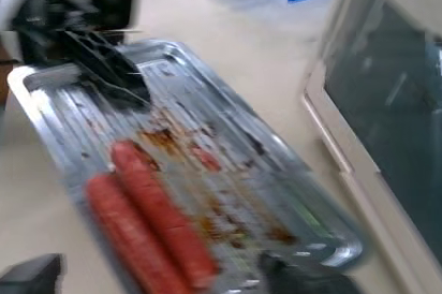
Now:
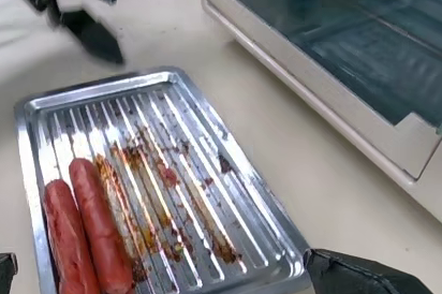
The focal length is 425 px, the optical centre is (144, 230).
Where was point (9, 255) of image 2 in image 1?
on the gripper
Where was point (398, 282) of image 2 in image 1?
on the gripper
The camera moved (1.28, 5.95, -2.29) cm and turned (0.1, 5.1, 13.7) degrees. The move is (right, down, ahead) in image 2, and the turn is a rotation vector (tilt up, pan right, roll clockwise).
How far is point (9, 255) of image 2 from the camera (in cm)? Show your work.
Same point in image 1: it moves with the camera, so can't triangulate
Depth ≈ 10.1 cm
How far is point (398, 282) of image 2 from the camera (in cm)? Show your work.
Same point in image 1: it moves with the camera, so can't triangulate
Depth ≈ 7.3 cm
